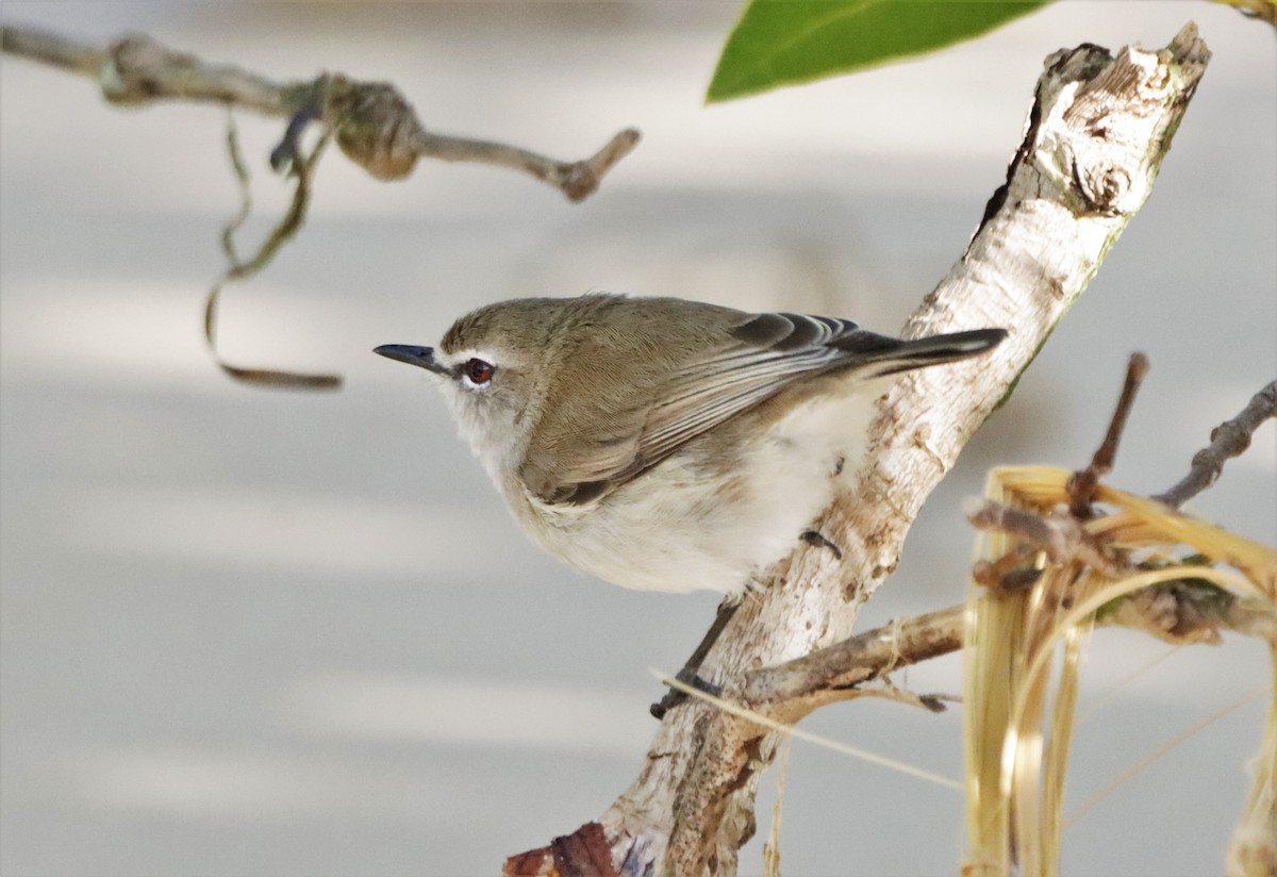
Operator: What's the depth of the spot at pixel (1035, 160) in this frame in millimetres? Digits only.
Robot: 317
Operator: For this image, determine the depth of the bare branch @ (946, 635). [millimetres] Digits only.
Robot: 242
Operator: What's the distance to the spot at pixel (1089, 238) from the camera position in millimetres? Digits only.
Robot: 315
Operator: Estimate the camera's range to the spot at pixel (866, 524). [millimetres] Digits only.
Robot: 316
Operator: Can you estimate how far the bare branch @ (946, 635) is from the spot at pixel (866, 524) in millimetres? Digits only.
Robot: 75
